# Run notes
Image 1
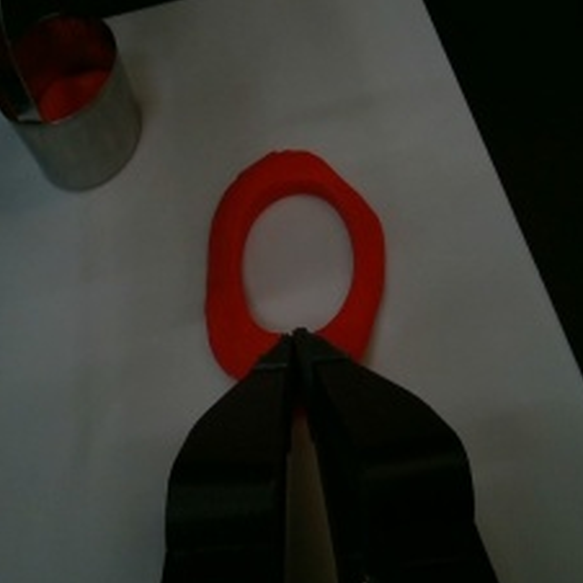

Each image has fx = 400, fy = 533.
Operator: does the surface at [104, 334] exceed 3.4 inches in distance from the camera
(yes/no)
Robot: Yes
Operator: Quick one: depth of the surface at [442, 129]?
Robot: It's 7.2 inches away.
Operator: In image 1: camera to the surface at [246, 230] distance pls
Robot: About 6.6 inches from the camera.
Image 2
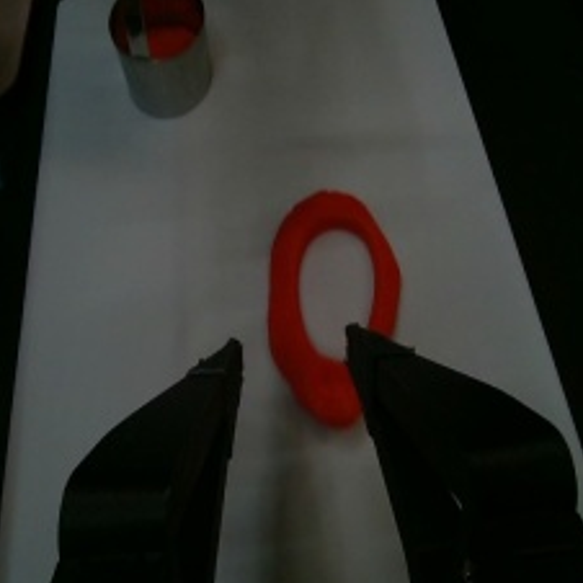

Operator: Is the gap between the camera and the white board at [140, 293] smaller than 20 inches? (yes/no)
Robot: Yes
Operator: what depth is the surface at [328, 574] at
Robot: 6.4 inches, roughly.
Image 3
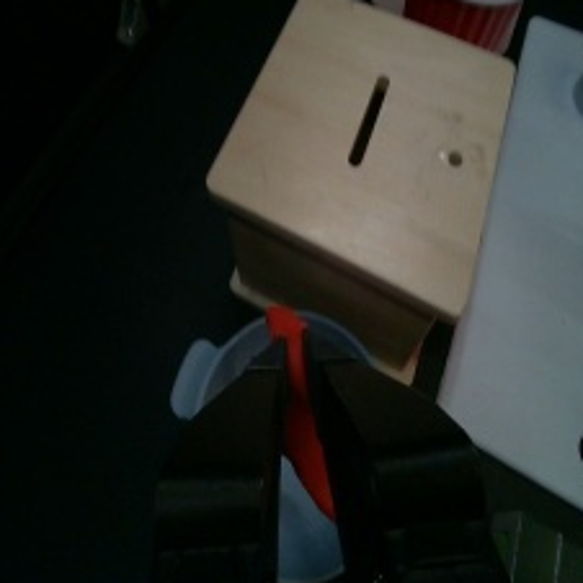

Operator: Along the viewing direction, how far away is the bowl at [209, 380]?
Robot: 10.4 inches from the camera.
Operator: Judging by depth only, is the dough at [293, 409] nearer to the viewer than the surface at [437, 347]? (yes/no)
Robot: Yes
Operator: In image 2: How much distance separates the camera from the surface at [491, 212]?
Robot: Roughly 8.6 inches from the viewpoint.
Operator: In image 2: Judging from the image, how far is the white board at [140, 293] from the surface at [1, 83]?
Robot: I'd say 5.5 inches.
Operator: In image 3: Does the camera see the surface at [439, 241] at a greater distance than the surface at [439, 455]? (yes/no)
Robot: Yes
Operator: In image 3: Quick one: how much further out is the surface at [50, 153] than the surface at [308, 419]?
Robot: My estimate is 9.7 inches.
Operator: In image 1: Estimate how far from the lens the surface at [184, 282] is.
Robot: Depth: 6.5 inches.
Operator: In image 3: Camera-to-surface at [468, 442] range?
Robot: Looks like 2.9 inches.
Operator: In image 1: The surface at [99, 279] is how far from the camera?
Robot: Approximately 6.5 inches.
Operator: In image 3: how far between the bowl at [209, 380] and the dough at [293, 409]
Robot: Estimated: 5.4 inches.
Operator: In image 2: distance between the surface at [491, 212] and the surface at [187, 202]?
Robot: I get 6.5 inches.
